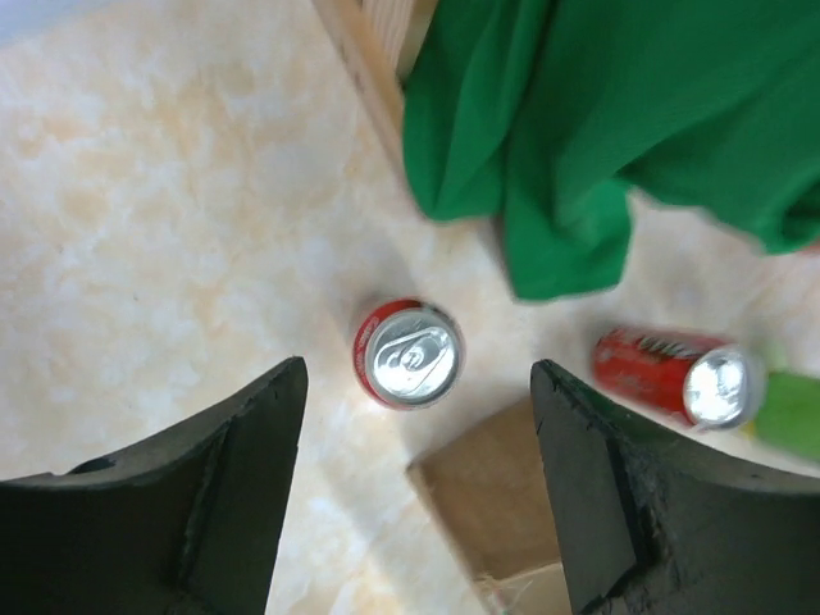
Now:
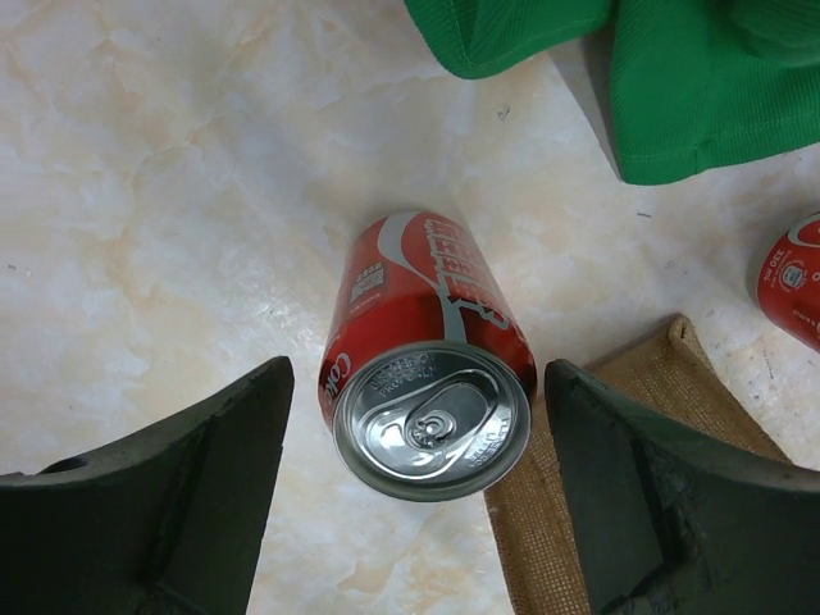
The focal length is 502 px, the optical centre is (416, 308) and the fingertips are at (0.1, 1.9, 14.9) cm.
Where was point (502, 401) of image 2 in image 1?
[449, 348]
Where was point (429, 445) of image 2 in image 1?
[411, 369]
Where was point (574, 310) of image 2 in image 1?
[486, 373]
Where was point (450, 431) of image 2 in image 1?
[422, 361]
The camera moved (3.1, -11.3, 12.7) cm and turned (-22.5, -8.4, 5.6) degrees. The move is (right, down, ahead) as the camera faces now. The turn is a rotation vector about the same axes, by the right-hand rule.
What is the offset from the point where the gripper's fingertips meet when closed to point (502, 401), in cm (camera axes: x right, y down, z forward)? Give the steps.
In image 1: (449, 348)
Lens distortion: small
Corrected for the turn = (449, 348) rotated by (22.5, 8.4, -5.6) degrees = (522, 136)
Shift in y = 136 - 401 = -265 px
Pixels from centre = 136 - 308 = -172 px
Depth = (focal length * move down - pixels from centre * move ahead) / shift = (502 * (-11.3) - (-172) * 12.7) / (-265) = (-5672.6 - (-2184.4)) / (-265) = -3488.2 / (-265) = 13.2 cm
Right of the camera = (x - centre x) * depth / focal length = (502 - 416) * 13.2 / 502 = 2.3 cm
Down from the camera = (y - centre y) * depth / focal length = (401 - 308) * 13.2 / 502 = 2.4 cm
From the fingertips = (right, down, depth) - fingertips = (2.3, 2.4, 13.2) - (0.1, 1.9, 14.9) = (2.2, 0.5, -1.7) cm
Would closing now pinch that exact spot? maybe
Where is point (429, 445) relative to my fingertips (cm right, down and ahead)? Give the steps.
In image 1: (411, 369)
Lens distortion: small
Corrected for the turn = (411, 369) rotated by (22.5, 8.4, -5.6) degrees = (483, 164)
Shift in y = 164 - 445 = -281 px
Pixels from centre = 164 - 308 = -144 px
Depth = (focal length * move down - pixels from centre * move ahead) / shift = (502 * (-11.3) - (-144) * 12.7) / (-281) = (-5672.6 - (-1828.8)) / (-281) = -3843.8 / (-281) = 13.7 cm
Right of the camera = (x - centre x) * depth / focal length = (429 - 416) * 13.7 / 502 = 0.4 cm
Down from the camera = (y - centre y) * depth / focal length = (445 - 308) * 13.7 / 502 = 3.7 cm
From the fingertips = (right, down, depth) - fingertips = (0.4, 3.7, 13.7) - (0.1, 1.9, 14.9) = (0.3, 1.8, -1.2) cm
Would closing now pinch that exact spot? yes
